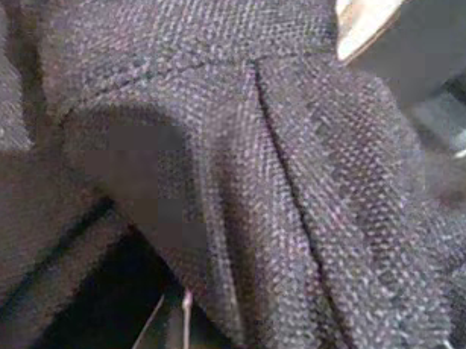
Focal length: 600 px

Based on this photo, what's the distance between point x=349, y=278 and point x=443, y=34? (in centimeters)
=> 17.4
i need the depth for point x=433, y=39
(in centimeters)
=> 22.7
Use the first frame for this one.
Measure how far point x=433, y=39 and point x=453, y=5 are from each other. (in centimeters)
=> 1.7
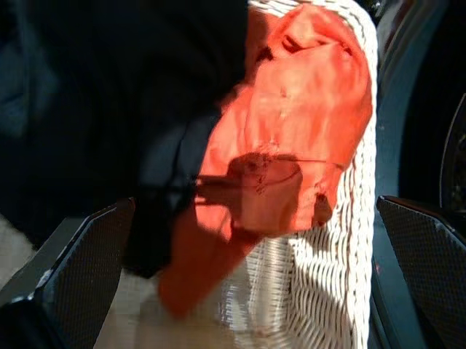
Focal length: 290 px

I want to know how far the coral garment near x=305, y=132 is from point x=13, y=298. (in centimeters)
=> 16.0
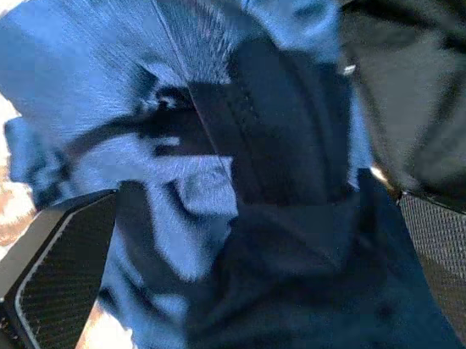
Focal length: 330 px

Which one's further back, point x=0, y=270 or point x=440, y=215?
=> point x=440, y=215
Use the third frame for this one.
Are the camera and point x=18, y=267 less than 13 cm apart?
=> Yes.
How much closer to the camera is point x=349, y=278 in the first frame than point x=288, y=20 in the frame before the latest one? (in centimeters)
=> 10.6
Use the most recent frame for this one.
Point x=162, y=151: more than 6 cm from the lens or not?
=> Yes.
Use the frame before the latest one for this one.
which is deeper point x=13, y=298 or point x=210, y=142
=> point x=210, y=142
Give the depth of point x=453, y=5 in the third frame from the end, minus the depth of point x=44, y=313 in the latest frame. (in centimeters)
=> 14.3
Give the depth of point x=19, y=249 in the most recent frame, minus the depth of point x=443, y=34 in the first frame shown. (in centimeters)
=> -15.2
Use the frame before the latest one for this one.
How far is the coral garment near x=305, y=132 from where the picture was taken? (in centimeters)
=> 17.8
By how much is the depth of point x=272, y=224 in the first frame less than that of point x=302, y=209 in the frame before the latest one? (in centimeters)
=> 11.8
